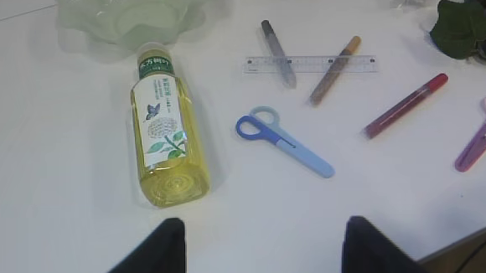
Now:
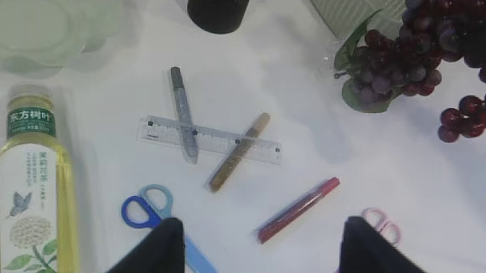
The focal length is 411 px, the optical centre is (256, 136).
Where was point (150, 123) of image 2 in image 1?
[249, 61]
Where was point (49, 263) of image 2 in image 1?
[178, 146]
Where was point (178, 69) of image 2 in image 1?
[267, 21]
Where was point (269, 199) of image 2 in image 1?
[372, 103]
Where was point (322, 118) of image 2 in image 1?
[416, 32]
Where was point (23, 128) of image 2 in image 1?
[150, 70]
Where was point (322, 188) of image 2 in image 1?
[428, 84]
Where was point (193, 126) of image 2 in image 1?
[287, 57]
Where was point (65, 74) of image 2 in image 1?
[178, 46]
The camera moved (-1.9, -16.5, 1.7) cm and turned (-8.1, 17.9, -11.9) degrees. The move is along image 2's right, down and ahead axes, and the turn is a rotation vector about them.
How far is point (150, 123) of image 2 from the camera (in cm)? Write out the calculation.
Match in image 1: (249, 61)
Lens distortion: small
With the camera's turn undone = (249, 61) rotated by (8.1, -17.9, 11.9) degrees = (137, -21)
Parallax in y = -21 - 123 = -144 px
Pixels from centre = -21 - 136 = -157 px
Depth = (focal length * move down - pixels from centre * move ahead) / parallax = (411 * (-16.5) - (-157) * 1.7) / (-144) = (-6781.5 - (-266.9)) / (-144) = -6514.6 / (-144) = 45.2 cm
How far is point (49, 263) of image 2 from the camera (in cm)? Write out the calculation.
Match in image 1: (178, 146)
Lens distortion: small
With the camera's turn undone = (178, 146) rotated by (8.1, -17.9, 11.9) degrees = (37, 52)
Parallax in y = 52 - 263 = -211 px
Pixels from centre = 52 - 136 = -84 px
Depth = (focal length * move down - pixels from centre * move ahead) / parallax = (411 * (-16.5) - (-84) * 1.7) / (-211) = (-6781.5 - (-142.8)) / (-211) = -6638.7 / (-211) = 31.5 cm
